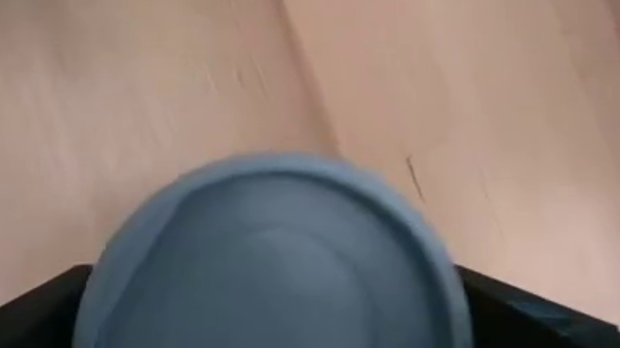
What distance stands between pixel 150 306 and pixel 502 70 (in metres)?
0.155

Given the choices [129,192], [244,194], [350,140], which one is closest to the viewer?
[244,194]

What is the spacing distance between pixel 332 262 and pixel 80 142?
9.8 centimetres

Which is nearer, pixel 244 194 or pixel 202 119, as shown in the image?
pixel 244 194

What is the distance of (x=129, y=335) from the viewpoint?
86 millimetres

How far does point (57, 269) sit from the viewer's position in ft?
0.487

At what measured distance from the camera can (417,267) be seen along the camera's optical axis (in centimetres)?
9.7

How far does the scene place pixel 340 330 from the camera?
0.095m

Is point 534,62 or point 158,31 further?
point 534,62

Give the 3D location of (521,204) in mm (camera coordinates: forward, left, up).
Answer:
(195, -72, -11)

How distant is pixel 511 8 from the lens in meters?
0.200

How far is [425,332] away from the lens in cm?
9.7

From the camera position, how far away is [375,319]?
0.097 meters

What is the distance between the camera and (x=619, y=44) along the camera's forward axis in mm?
211

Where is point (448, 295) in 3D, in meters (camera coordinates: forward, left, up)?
(0.096, -0.024, -0.021)

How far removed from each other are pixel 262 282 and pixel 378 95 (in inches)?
4.19

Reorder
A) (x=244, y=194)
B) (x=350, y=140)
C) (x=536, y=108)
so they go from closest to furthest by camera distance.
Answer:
(x=244, y=194)
(x=350, y=140)
(x=536, y=108)

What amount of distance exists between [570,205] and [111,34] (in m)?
0.167

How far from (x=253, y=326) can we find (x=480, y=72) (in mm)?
138

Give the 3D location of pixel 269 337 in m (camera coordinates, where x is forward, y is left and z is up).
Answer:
(0.093, 0.007, -0.029)

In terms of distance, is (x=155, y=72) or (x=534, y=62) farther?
(x=534, y=62)

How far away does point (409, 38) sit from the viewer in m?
0.188
